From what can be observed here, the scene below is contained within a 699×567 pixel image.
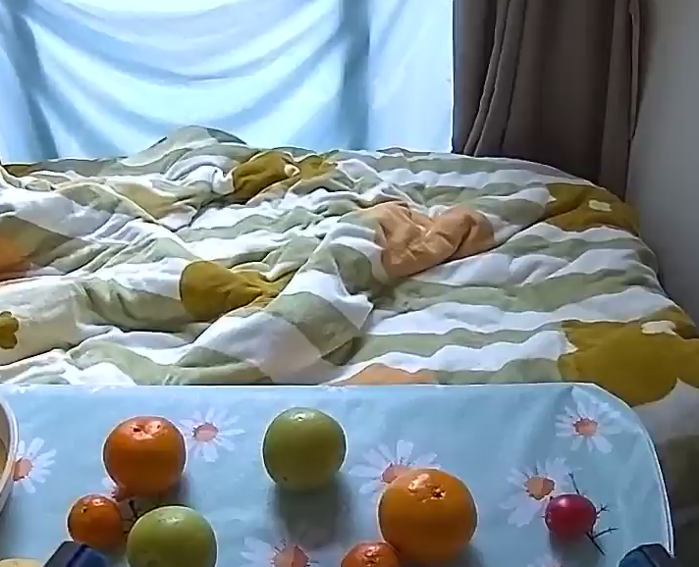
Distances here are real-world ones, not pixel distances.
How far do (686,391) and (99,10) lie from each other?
160.1cm

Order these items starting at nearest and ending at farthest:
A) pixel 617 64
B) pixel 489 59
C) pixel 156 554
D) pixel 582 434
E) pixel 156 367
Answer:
1. pixel 156 554
2. pixel 582 434
3. pixel 156 367
4. pixel 617 64
5. pixel 489 59

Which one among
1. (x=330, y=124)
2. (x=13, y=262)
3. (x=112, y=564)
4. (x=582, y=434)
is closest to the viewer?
(x=112, y=564)

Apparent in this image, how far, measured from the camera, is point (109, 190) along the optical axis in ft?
3.547

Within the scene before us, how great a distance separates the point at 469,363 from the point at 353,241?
302 mm

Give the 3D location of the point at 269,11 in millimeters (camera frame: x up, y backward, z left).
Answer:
(722, -1463, 207)

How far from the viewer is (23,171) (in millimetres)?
1379

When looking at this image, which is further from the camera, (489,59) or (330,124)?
(330,124)

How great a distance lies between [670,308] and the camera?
0.752 meters

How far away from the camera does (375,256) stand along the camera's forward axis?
929 mm

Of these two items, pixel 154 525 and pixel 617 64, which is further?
pixel 617 64

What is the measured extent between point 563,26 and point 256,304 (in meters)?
1.035

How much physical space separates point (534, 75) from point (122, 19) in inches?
42.16

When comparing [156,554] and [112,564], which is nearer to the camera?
[156,554]

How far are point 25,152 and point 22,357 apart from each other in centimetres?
106.4

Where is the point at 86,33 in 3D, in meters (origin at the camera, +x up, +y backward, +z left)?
(0.715, -1.458, 0.713)

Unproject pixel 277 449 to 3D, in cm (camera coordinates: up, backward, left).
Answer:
(-10.4, -36.9, 4.6)

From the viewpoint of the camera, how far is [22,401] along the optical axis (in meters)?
0.464

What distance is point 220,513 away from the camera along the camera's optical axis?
0.370 m

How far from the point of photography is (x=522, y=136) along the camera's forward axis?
1463 millimetres

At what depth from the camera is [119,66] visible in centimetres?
151.3

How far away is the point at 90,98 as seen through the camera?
5.084ft

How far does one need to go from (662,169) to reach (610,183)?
223 mm
